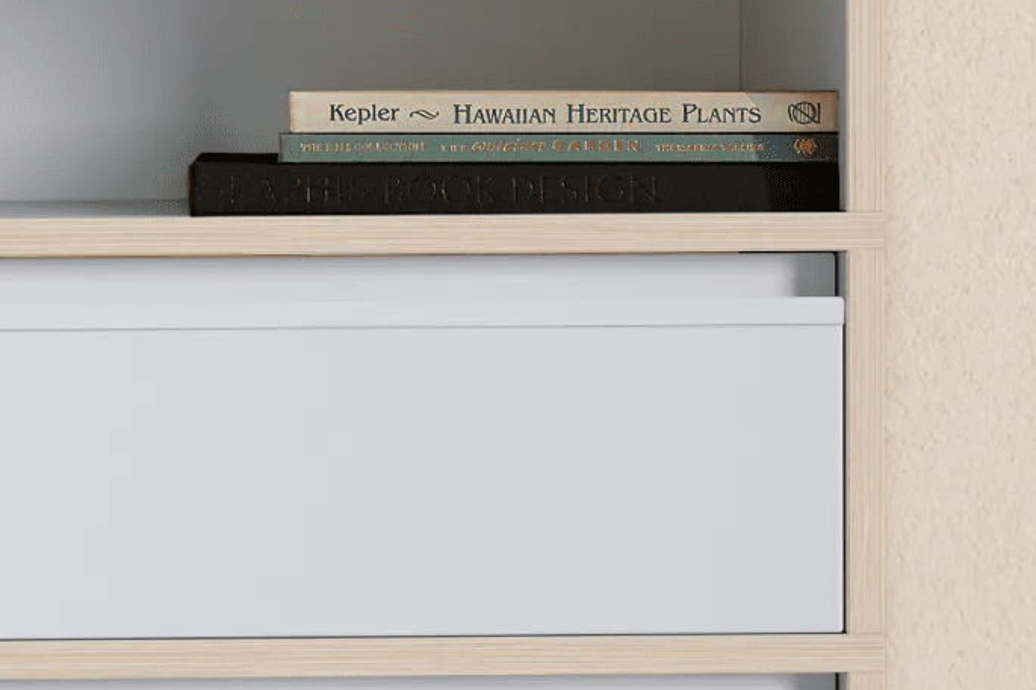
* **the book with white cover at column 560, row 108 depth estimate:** 100.3 centimetres
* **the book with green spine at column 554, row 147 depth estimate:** 99.8 centimetres
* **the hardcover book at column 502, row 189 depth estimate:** 99.2 centimetres
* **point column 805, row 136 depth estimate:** 99.9 centimetres
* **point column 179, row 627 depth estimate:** 97.9 centimetres
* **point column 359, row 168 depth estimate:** 99.4 centimetres
